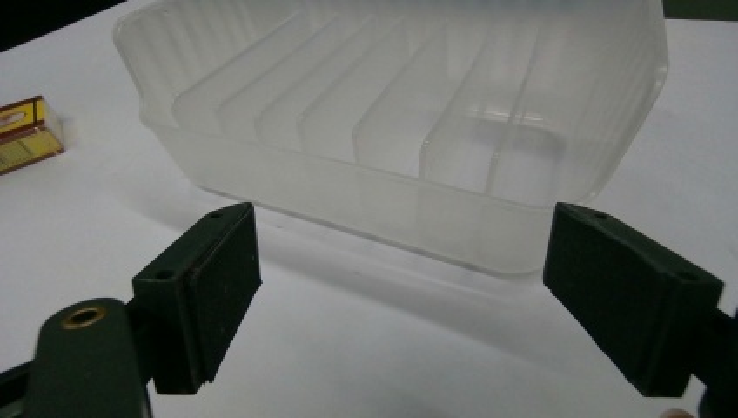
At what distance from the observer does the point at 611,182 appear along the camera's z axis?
0.667 ft

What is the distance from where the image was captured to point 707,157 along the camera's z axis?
209mm

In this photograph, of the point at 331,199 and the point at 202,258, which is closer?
the point at 202,258

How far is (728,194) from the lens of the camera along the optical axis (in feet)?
0.62

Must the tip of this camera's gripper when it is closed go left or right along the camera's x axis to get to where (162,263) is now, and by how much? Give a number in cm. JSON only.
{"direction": "left", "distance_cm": 4.6}

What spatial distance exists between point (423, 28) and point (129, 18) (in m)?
0.16

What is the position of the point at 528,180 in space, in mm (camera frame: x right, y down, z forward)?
(88, -16, 208)

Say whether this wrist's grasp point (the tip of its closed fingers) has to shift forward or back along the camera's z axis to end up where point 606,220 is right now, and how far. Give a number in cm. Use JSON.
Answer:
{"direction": "back", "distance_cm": 2.7}

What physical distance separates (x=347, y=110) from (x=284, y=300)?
0.10m

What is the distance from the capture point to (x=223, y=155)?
187 millimetres

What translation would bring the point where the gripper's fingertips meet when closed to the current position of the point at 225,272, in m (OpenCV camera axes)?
(-0.038, 0.007, -0.034)

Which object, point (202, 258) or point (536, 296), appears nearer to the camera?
point (202, 258)

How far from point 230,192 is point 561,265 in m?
0.18

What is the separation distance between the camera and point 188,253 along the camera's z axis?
7.2cm

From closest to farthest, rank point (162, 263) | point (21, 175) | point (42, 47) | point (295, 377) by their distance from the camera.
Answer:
point (162, 263), point (295, 377), point (21, 175), point (42, 47)

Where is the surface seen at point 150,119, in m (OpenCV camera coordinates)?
(-0.115, -0.047, 0.198)

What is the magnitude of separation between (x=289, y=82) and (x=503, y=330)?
6.46 inches

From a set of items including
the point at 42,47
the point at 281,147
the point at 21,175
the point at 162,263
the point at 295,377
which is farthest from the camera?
the point at 42,47

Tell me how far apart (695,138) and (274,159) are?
9.53 inches

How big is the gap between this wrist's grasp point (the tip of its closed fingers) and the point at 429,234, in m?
0.05

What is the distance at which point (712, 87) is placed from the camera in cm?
25.6

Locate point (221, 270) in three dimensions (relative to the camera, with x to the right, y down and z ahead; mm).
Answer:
(-30, 13, 77)

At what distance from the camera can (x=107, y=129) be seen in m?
0.29

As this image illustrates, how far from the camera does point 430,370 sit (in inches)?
5.67

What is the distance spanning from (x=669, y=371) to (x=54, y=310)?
0.23m

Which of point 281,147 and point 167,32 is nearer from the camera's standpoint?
point 281,147

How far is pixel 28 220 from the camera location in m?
0.23
